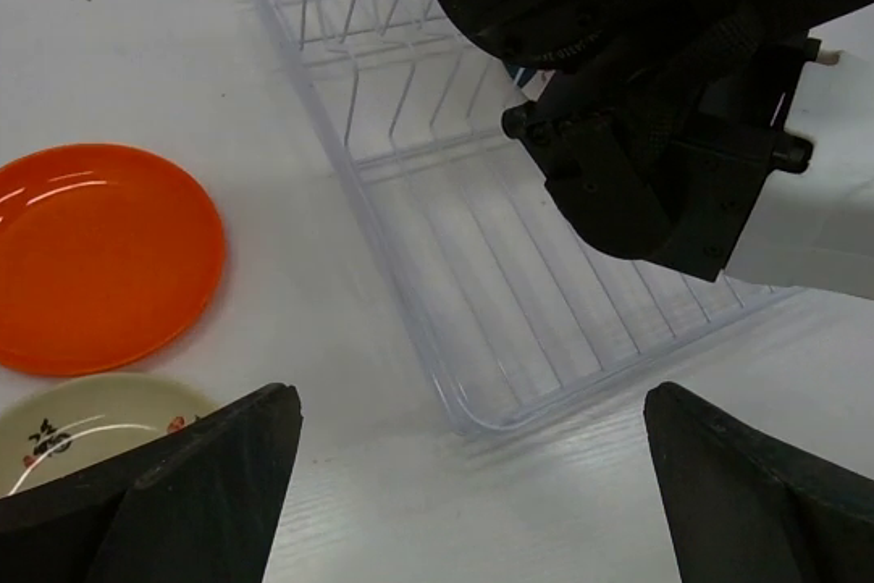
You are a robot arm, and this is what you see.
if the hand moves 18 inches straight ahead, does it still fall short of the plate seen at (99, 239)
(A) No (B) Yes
A
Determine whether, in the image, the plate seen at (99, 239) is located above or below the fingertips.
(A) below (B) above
B
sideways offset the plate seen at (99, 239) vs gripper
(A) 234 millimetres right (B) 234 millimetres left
B
